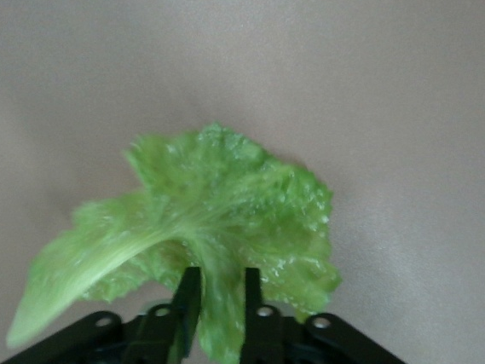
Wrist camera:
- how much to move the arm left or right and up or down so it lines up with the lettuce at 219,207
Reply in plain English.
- 0.1 inches to the left and 1.8 inches up to line up with the lettuce at 219,207.
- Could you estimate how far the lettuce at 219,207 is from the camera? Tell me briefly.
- Estimated at 6.6 inches.
